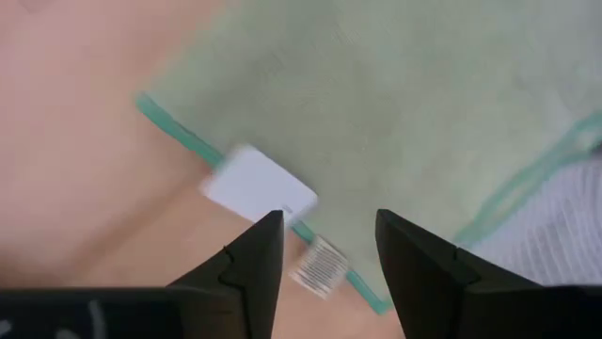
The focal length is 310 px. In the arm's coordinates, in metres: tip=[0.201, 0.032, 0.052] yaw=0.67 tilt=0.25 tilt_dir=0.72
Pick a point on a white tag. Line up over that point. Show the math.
White tag: pixel (251, 186)
Going straight down, the gripper lands at: (299, 177)
Error right in the image ~ -0.025 m
Error up in the image ~ -0.002 m
Image right, in the arm's axes = (cos(yaw), sin(yaw)) = (cos(0.67), sin(0.67)) = (0.784, 0.621)
Image up, in the arm's axes = (-sin(yaw), cos(yaw)) = (-0.621, 0.784)
Move = error right * image right + error up * image up = -0.025 * (0.784, 0.621) + (-0.002) * (-0.621, 0.784) = (-0.018, -0.017) m
Target = tip + move = (0.201, 0.032) + (-0.018, -0.017) = (0.183, 0.015) m
Length of the move = sqrt((-0.018)**2 + (-0.017)**2) = 0.025 m
Lined up to begin with (within 0.02 m)? 0.025 >= 0.02, so no
